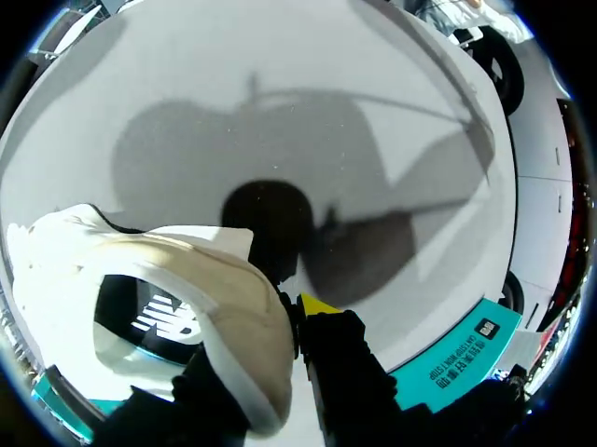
Operator: Is the spot at x=299, y=221 nearer to the point the photo was taken from than the spot at x=402, y=318? Reply YES or NO.
Robot: YES
Operator: How much distance separates the camera from the spot at x=325, y=126? Round it. Tell me briefly.
Robot: The distance between the lens and the spot at x=325, y=126 is 6 inches.
Operator: The spot at x=386, y=302 — depth? Round it. Tell me briefly.
Robot: Relative to the camera, the spot at x=386, y=302 sits at a depth of 7 inches.
Operator: The spot at x=302, y=179 and the spot at x=402, y=318: distance? Round it. Tell me briefly.
Robot: Measured in 3D, the distance from the spot at x=302, y=179 to the spot at x=402, y=318 is 8 inches.
Operator: At what distance from the camera does the spot at x=354, y=197 appear? Round it. Tell me briefly.
Robot: The z-distance from the camera to the spot at x=354, y=197 is 6 inches.
Operator: Find the depth of the spot at x=368, y=167. Round it. Tell me briefly.
Robot: From where the picture was taken, the spot at x=368, y=167 is about 6 inches away.
